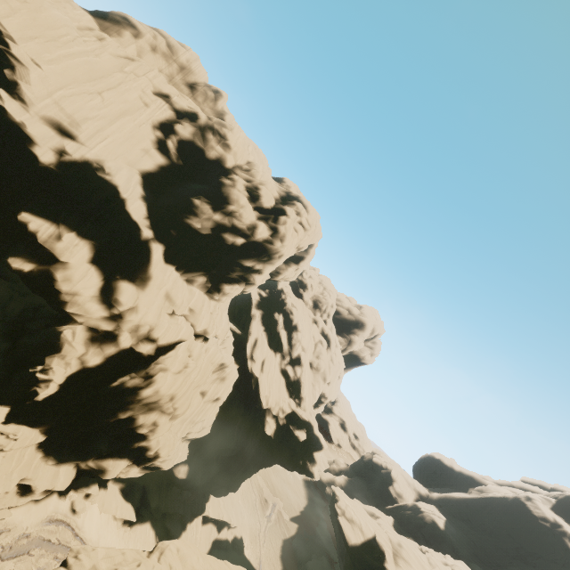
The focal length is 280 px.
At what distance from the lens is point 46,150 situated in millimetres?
22031

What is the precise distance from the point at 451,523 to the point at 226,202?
78.8 metres

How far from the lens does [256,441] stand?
41875 mm

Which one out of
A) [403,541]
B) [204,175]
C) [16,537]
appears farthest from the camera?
[403,541]

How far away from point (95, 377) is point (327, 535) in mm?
64632

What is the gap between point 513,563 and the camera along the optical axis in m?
53.6

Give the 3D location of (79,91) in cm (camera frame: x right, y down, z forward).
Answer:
(-1681, -1587, 2334)

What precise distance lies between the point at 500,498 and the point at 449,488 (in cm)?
1697

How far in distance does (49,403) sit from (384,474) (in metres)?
79.7

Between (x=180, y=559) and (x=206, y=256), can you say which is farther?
(x=206, y=256)

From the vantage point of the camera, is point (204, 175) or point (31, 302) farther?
point (204, 175)

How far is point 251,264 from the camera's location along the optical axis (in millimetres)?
30766

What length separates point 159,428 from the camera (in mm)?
26359

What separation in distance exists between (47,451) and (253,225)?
2605cm

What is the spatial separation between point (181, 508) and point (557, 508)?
77985 mm

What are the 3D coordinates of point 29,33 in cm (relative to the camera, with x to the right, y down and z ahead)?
(-1845, -1819, 2061)

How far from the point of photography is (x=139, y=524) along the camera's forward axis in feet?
104

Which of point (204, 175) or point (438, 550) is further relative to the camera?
point (438, 550)

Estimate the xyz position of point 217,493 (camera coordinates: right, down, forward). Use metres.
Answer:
(-9.82, 30.50, 41.62)

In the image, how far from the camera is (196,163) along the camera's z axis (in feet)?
104

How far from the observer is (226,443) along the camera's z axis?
38.2 meters

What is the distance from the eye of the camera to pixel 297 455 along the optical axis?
41.6 m

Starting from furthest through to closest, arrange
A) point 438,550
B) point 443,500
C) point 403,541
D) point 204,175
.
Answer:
1. point 443,500
2. point 438,550
3. point 403,541
4. point 204,175
